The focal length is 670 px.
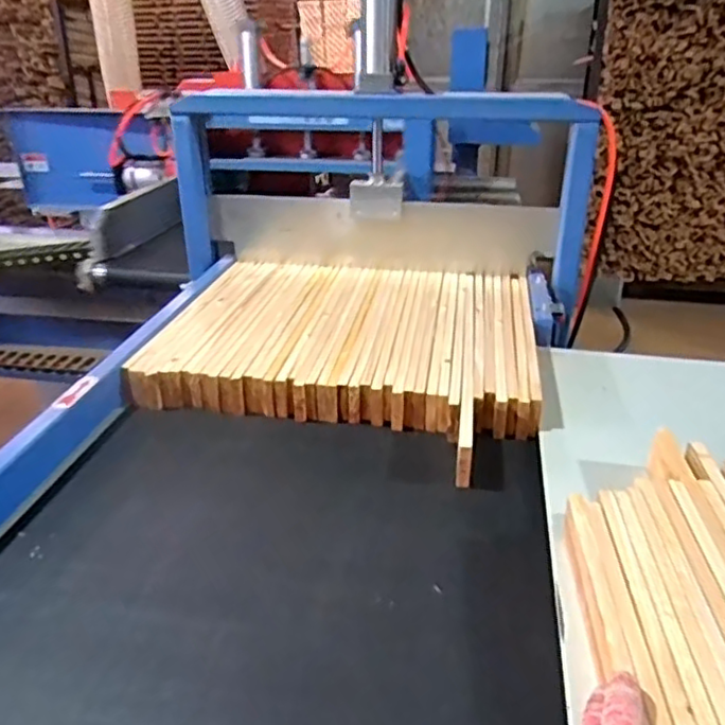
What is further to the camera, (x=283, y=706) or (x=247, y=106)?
(x=247, y=106)

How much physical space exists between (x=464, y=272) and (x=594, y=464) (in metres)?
0.603

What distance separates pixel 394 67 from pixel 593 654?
3.261 ft

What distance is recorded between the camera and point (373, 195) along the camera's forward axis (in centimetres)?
127.7

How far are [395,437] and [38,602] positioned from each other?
0.470 meters

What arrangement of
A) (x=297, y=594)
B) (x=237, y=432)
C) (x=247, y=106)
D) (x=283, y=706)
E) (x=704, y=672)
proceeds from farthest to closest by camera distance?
(x=247, y=106)
(x=237, y=432)
(x=297, y=594)
(x=283, y=706)
(x=704, y=672)

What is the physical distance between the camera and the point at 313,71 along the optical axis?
2012mm

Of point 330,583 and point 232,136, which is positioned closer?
point 330,583

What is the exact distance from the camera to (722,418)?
0.895 meters

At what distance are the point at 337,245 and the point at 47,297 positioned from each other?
1220 millimetres

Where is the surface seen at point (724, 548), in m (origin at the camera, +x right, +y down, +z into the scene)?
(0.333, 0.171, 0.615)

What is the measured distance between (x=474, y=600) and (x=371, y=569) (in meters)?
0.107

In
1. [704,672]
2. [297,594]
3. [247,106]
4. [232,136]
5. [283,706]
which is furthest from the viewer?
[232,136]

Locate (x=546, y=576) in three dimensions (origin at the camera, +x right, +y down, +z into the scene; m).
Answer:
(0.186, 0.216, 0.675)

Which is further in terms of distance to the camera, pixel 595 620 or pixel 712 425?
pixel 712 425

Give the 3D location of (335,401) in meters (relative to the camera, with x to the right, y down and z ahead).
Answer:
(-0.038, 0.054, 0.933)

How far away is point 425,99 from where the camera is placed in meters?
1.176

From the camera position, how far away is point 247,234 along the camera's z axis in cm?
137.5

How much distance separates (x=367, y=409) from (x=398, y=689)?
0.422m

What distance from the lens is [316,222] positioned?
1.343 metres

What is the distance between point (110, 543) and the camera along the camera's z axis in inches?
28.54

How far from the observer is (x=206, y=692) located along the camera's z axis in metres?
0.567

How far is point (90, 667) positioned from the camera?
58.8cm
